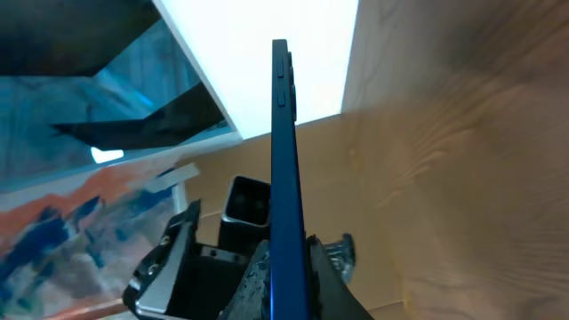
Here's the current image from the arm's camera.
In terms of distance from the camera, by what margin does the spot at pixel (x=360, y=70) exceed the spot at pixel (x=426, y=68) in meters? A rough figure will do. -> about 0.27 m
In terms of distance from the camera, by what margin does the spot at pixel (x=399, y=298) exceed the spot at pixel (x=426, y=232) in meters? A rough figure will do. -> about 0.25 m
In terms of distance from the camera, by what margin does the spot at pixel (x=307, y=40) exceed the spot at pixel (x=409, y=109) in meters? A rough figure will do. -> about 0.15 m
In the actual world, the spot at pixel (x=415, y=138) is how far from the spot at pixel (x=360, y=70) in meters? A rough figure will do. -> about 0.26 m
What is the Euclidean distance between the spot at pixel (x=399, y=298) and the spot at pixel (x=426, y=232) in meters? A rough figure will do. -> about 0.36 m
Is it more than 0.77 m from the camera to the spot at pixel (x=415, y=138)? Write 1 for yes and 0 for no. -> 0
Measure how far the spot at pixel (x=307, y=40) and the spot at pixel (x=409, y=109) are from each other. (Unit: meters) A rough figure will do. -> about 0.28 m
